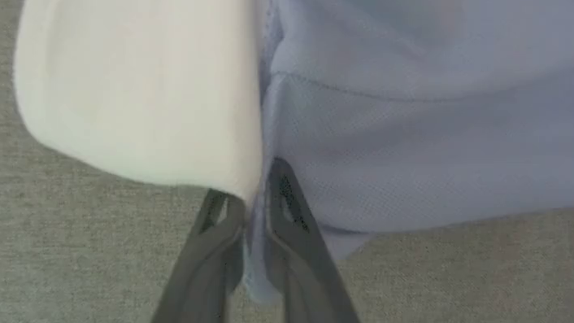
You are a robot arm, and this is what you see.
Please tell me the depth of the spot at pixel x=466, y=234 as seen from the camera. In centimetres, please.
Maybe 14.3 cm.
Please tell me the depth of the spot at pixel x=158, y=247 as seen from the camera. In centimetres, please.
Maybe 12.5 cm.
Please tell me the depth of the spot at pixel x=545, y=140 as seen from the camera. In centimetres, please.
Maybe 13.5 cm.
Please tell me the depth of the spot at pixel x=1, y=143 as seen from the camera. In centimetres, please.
Maybe 11.0 cm.
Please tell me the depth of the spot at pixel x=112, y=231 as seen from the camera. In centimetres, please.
Maybe 12.2 cm.
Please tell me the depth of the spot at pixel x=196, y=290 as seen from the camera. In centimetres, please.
Maybe 6.6 cm.
